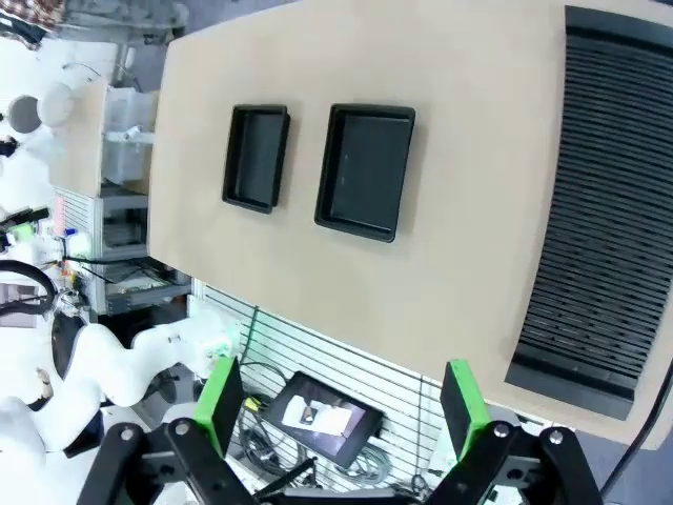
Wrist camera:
How much distance separates the camera from the long black ribbed rack at (x=600, y=209)?
About 36 cm.
Depth order question: does the spot at (x=307, y=437) come after the spot at (x=480, y=367) going away from the camera?
Yes.
Compute the depth of the spot at (x=303, y=245) in camera coordinates.
About 65 cm.
